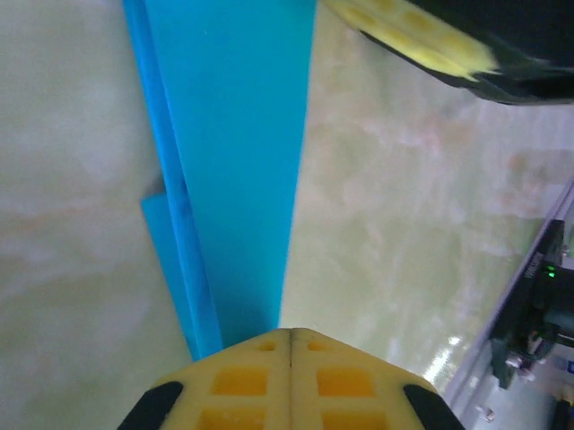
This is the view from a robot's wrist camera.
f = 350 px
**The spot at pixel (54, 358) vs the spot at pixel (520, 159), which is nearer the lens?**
The spot at pixel (54, 358).

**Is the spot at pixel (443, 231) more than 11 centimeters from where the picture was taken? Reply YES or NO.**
YES.

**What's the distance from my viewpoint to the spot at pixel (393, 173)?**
14.8 centimeters.

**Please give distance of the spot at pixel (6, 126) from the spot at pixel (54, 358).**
4.5 centimeters.

